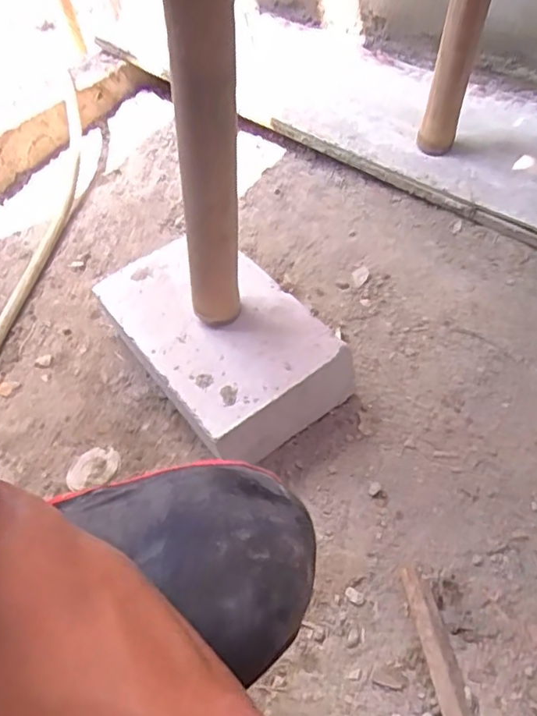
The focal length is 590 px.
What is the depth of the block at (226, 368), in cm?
80.2
